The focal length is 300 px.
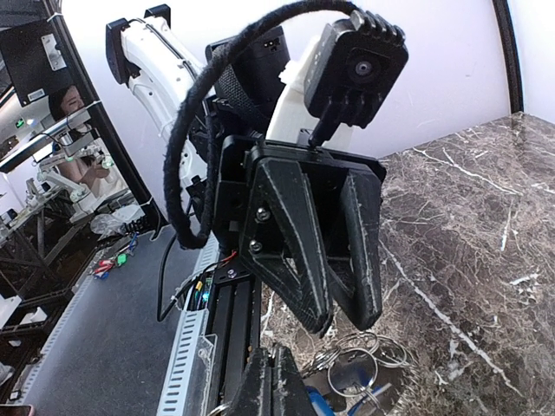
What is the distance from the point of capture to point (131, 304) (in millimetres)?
487

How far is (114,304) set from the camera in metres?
0.506

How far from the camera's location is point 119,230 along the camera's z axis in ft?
2.695

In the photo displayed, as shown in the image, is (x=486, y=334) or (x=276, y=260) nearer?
(x=276, y=260)

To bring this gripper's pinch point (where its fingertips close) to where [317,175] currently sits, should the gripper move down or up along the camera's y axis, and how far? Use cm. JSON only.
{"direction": "up", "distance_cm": 7.0}

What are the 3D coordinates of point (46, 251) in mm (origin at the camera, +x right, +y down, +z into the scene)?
(-2626, 503, 2805)

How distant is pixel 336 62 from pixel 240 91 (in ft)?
0.350

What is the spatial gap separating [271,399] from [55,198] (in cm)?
405.1

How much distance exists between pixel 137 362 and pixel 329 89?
417 mm

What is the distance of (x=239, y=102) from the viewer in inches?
8.27

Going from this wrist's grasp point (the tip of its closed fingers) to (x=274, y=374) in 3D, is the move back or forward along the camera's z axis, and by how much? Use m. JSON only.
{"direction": "back", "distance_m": 0.018}

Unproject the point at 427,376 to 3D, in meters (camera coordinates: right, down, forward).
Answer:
(0.145, 0.153, 0.216)

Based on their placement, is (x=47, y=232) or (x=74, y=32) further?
(x=47, y=232)

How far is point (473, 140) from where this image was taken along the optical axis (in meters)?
0.519

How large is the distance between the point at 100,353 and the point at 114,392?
103mm

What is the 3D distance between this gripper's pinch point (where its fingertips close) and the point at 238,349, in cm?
26.7

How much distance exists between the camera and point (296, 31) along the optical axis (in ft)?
1.790

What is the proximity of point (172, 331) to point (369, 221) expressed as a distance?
14.29 inches

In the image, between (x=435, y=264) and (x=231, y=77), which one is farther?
(x=435, y=264)

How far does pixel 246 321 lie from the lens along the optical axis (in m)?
0.370

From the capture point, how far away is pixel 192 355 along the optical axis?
1.120ft

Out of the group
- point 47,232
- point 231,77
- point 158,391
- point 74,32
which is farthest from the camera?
point 47,232

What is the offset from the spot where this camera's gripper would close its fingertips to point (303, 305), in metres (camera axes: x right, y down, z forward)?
(0.014, -0.012, 0.025)

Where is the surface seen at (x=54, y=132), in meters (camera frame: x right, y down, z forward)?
(-0.609, -0.218, 0.671)

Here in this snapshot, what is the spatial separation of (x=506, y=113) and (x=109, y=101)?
102.1cm

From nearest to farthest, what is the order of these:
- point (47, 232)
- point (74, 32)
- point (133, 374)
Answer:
point (133, 374) → point (74, 32) → point (47, 232)

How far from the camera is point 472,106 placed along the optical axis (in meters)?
0.604
